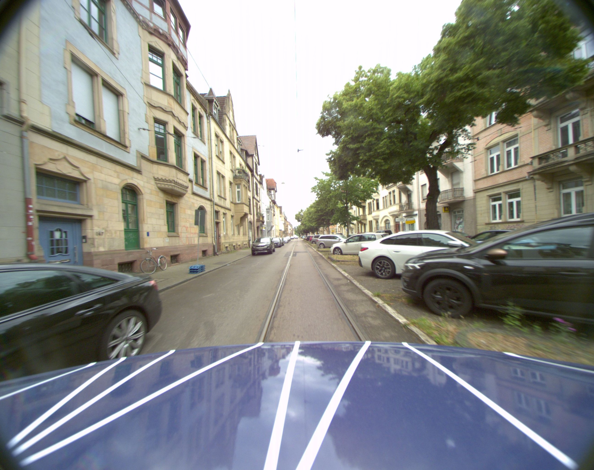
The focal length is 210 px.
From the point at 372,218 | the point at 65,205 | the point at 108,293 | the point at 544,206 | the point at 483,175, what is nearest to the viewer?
the point at 108,293

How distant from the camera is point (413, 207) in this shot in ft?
86.9

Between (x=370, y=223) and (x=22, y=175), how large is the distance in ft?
147

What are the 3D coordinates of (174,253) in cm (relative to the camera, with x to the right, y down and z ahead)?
(-692, 90, 1170)

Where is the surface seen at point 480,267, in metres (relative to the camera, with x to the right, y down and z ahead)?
(2.73, 0.44, 3.12)

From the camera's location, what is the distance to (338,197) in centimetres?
1594

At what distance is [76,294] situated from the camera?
2.35 m

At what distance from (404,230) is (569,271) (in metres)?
29.0

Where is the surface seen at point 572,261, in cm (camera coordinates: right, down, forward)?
(444, 39, 338)

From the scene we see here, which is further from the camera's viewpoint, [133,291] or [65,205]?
[65,205]

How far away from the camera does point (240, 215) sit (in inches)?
924

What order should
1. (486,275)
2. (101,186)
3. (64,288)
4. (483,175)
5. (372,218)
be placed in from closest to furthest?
(64,288) < (486,275) < (101,186) < (483,175) < (372,218)

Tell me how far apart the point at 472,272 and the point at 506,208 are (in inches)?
685

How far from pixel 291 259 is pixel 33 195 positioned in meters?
11.6

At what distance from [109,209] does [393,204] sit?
1241 inches

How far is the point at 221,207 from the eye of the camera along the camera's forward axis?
19.1 m

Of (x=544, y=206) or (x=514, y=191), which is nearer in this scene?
(x=544, y=206)

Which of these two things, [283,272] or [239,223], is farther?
[239,223]

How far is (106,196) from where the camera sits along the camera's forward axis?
7.74 m

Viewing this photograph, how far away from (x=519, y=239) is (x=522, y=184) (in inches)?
626

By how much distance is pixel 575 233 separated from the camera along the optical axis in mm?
2647

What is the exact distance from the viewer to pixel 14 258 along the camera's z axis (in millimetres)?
5149

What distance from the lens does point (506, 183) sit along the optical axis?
14.7 meters
